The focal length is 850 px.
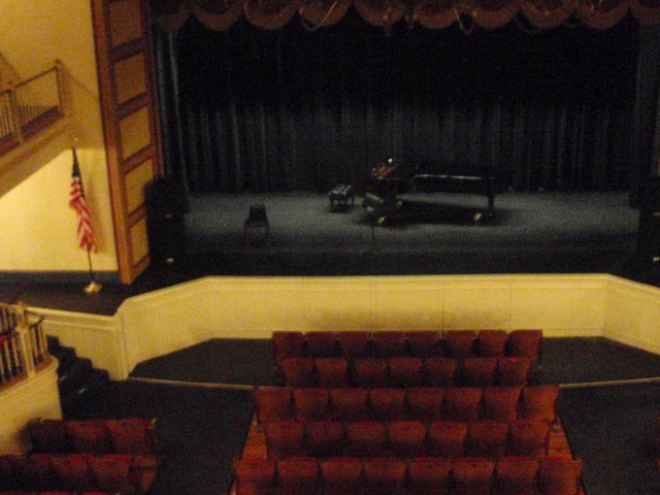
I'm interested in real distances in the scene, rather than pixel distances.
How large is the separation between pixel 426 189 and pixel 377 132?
1929 mm

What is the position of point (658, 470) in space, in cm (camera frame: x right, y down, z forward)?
(355, 242, 916)

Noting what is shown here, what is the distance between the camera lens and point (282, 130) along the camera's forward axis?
49.6ft

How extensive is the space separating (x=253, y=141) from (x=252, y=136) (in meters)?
0.10

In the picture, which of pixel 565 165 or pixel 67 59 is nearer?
pixel 67 59

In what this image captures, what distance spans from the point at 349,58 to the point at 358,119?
1091 millimetres

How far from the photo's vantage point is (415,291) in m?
12.0

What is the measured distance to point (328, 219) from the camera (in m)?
14.1

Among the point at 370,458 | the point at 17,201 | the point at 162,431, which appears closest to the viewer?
the point at 370,458

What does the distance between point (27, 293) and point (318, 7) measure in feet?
25.3

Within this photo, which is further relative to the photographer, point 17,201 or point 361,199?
point 361,199

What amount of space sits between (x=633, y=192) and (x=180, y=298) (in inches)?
305

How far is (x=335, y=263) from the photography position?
12.5 m

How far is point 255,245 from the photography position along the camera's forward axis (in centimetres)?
1322

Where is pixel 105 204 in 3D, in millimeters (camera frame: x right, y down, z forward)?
(-3102, -601, 12036)

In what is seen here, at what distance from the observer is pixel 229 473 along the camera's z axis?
9.56 meters

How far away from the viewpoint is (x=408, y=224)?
13.7 meters

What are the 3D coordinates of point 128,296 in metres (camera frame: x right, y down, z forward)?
(-2.74, 0.66, 11.89)

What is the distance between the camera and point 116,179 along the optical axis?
38.9ft

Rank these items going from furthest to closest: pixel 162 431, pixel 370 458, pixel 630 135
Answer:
1. pixel 630 135
2. pixel 162 431
3. pixel 370 458

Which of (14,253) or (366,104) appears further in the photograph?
(366,104)

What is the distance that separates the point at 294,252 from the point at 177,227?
1.75 m

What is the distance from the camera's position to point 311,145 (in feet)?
49.9
